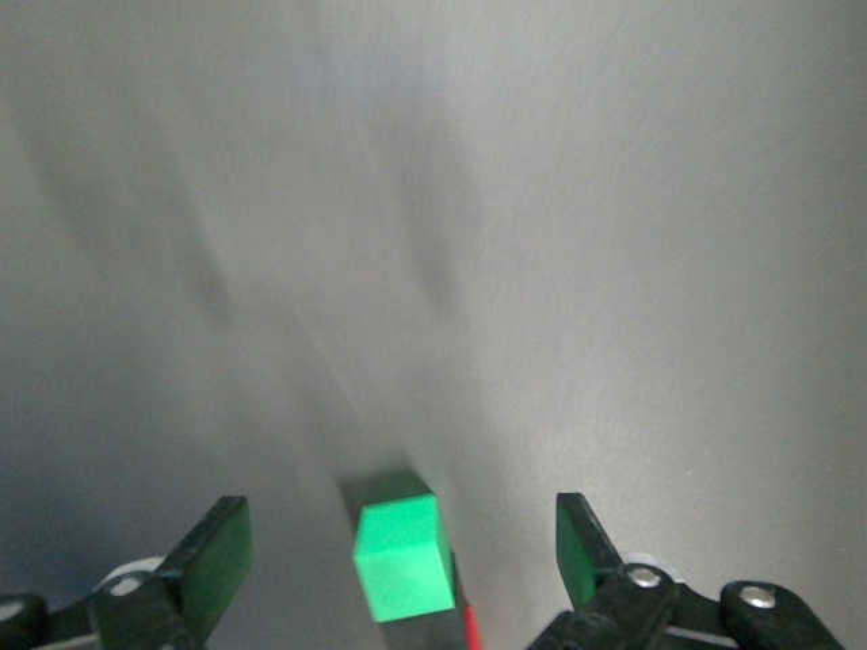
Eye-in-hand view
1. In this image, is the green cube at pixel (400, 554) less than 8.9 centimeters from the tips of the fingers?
yes
